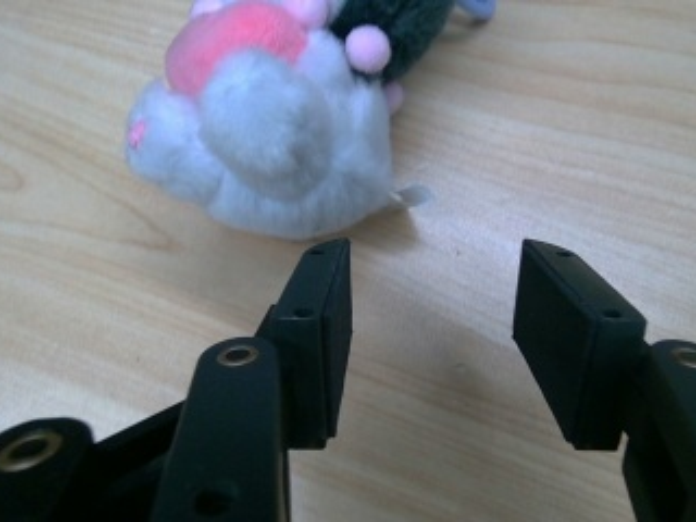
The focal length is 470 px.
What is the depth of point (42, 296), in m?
0.126
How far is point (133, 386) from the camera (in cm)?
12.0
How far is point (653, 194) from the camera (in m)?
0.144
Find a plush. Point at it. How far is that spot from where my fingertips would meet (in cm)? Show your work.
Where the fingertips would meet: at (432, 288), depth ≈ 11.2 cm
Plush: at (259, 125), depth ≈ 8.2 cm
Ahead = object depth − fingertip depth = 8.2 − 11.2 = -3.0 cm
Right of the fingertips ≈ -3.2 cm
Down from the fingertips ≈ -3.0 cm
Distance = √(ahead² + right² + down²) = √((-3.0)² + (-3.2)² + (-3.0)²) = 5.3 cm
